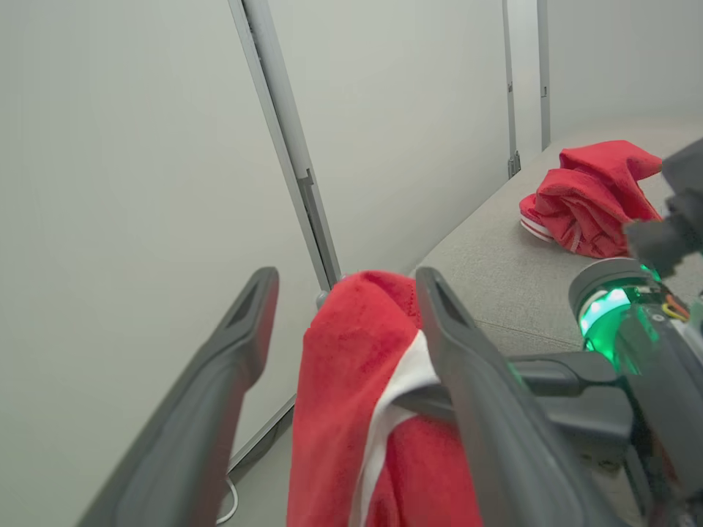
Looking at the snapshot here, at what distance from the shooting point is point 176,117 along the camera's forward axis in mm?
521

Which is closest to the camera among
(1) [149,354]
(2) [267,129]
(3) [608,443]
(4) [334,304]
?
(3) [608,443]

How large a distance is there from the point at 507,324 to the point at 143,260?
1.653 ft

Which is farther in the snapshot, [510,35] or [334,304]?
[510,35]

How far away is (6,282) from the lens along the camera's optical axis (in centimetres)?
40.8

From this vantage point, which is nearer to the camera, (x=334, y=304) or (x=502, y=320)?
(x=334, y=304)

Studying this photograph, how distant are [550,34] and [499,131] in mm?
349

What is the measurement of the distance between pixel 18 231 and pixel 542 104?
5.040ft

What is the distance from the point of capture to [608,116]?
1169mm

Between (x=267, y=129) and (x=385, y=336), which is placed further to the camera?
(x=267, y=129)

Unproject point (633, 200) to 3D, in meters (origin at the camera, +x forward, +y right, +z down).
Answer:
(0.390, 0.319, -0.071)

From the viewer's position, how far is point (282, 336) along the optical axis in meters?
0.730

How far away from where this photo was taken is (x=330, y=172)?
0.762 m

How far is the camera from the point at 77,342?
47.1 cm

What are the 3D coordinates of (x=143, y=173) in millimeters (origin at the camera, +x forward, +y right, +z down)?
(501, -293, -127)

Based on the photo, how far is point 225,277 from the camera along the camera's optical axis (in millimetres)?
621

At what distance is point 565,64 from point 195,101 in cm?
125.3

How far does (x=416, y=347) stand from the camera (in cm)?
13.8

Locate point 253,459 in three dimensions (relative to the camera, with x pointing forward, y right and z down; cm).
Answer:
(74.8, -20.1, 40.6)

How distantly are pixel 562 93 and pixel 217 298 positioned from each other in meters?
1.349

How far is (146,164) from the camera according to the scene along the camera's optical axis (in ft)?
1.646

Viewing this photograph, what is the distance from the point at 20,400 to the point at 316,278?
50.4cm

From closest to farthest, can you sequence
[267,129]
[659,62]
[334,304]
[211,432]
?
[211,432]
[334,304]
[267,129]
[659,62]
